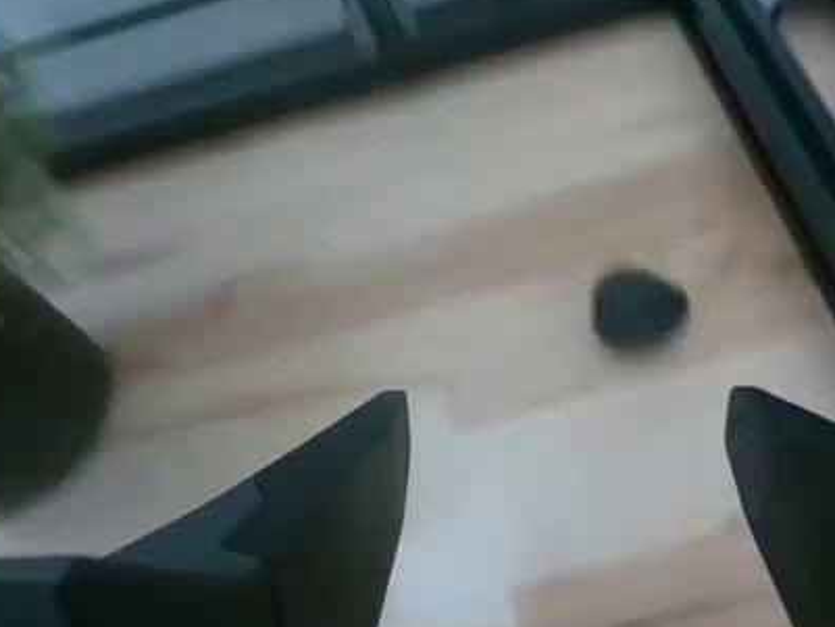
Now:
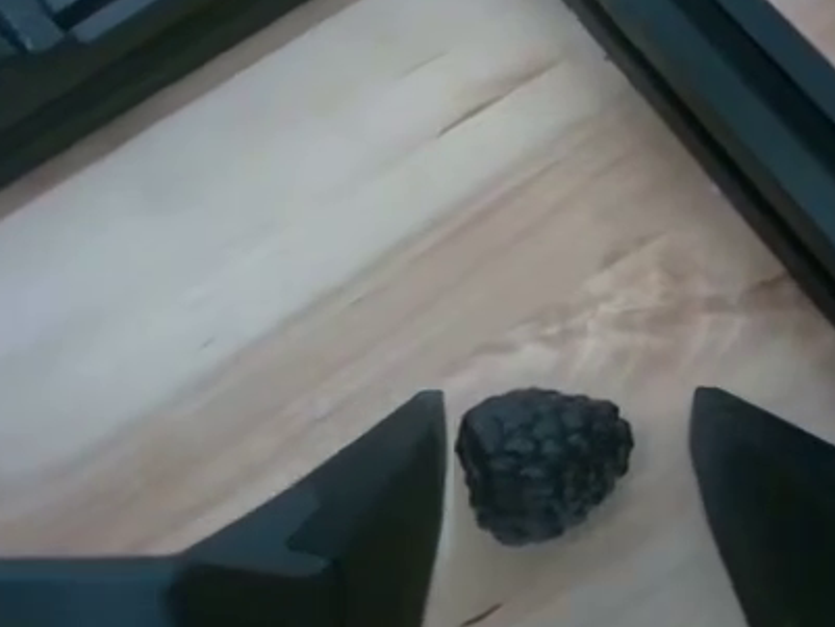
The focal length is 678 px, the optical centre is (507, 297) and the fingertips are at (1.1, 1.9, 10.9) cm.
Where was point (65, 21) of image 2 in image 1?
[424, 28]
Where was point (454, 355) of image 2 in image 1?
[594, 255]
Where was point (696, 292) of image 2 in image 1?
[744, 255]
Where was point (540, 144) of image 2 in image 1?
[672, 157]
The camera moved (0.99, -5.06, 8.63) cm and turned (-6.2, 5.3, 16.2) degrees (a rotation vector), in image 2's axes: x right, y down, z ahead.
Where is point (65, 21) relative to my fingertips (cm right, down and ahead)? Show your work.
In image 1: (424, 28)
Lens distortion: small
Corrected for the turn = (424, 28) rotated by (6.2, -5.3, -16.2) degrees = (266, -21)
Parallax in x = 266 - 65 = 201 px
Pixels from centre = 266 - 507 = -241 px
Depth = (focal length * move right - pixels from centre * move ahead) / parallax = (678 * 0.99 - (-241) * 8.63) / 201 = (671.22 - (-2079.83)) / 201 = 2751.05 / 201 = 13.7 cm
Right of the camera ≈ -9.1 cm
Down from the camera ≈ -5.7 cm
Offset = (right, down, depth) - fingertips = (-9.1, -5.7, 13.7) - (1.1, 1.9, 10.9) = (-10.2, -7.6, 2.8) cm
If I closed now, would that point be between the fingertips? no
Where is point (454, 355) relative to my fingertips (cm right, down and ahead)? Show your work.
In image 1: (594, 255)
Lens distortion: small
Corrected for the turn = (594, 255) rotated by (6.2, -5.3, -16.2) degrees = (507, 168)
Parallax in y = 168 - 355 = -187 px
Pixels from centre = 168 - 297 = -129 px
Depth = (focal length * move down - pixels from centre * move ahead) / parallax = (678 * (-5.06) - (-129) * 8.63) / (-187) = (-3430.68 - (-1113.27)) / (-187) = -2317.41 / (-187) = 12.4 cm
Right of the camera = (x - centre x) * depth / focal length = (454 - 507) * 12.4 / 678 = -1.0 cm
Down from the camera = (y - centre y) * depth / focal length = (355 - 297) * 12.4 / 678 = 1.1 cm
Offset = (right, down, depth) - fingertips = (-1.0, 1.1, 12.4) - (1.1, 1.9, 10.9) = (-2.1, -0.8, 1.5) cm
If I closed now, would that point be between the fingertips? no
